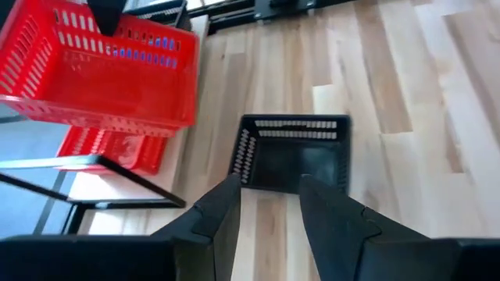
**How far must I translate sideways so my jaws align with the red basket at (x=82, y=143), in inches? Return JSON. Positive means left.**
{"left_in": 11}

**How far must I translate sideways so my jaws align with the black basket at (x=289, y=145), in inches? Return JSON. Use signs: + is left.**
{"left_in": -2}

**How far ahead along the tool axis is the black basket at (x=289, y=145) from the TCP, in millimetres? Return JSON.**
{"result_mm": 281}

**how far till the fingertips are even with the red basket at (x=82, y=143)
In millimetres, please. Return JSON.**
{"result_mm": 274}

